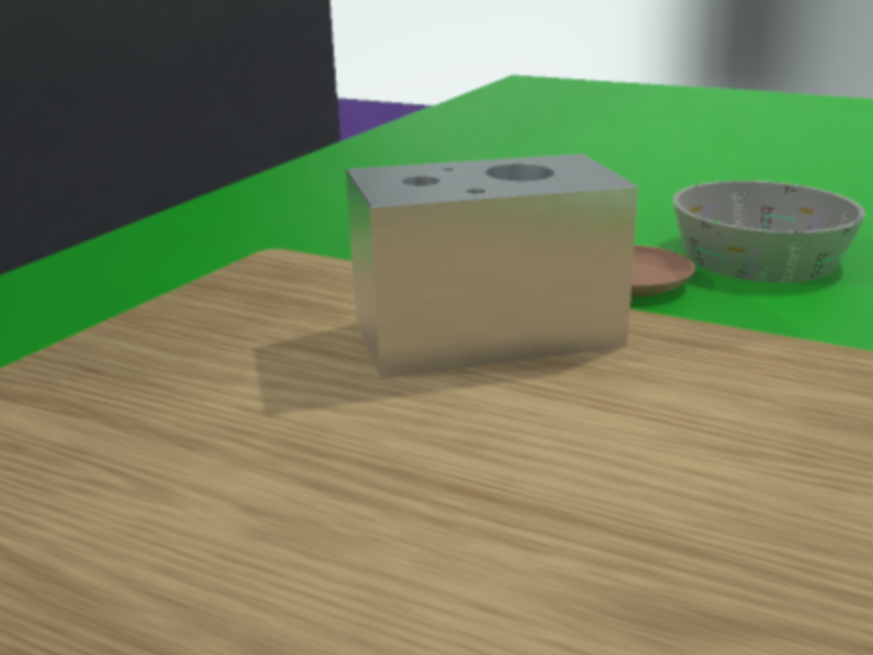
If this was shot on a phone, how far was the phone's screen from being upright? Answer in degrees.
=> 23
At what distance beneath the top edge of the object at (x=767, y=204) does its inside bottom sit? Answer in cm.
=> 3
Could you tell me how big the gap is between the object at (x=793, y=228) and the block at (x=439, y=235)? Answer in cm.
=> 8
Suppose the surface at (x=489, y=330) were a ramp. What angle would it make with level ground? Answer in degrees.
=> 90
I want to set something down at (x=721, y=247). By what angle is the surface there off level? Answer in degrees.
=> 72
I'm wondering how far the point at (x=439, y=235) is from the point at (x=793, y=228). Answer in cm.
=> 27
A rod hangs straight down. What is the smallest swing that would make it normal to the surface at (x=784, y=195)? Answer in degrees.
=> 75
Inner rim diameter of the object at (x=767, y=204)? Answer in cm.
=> 10
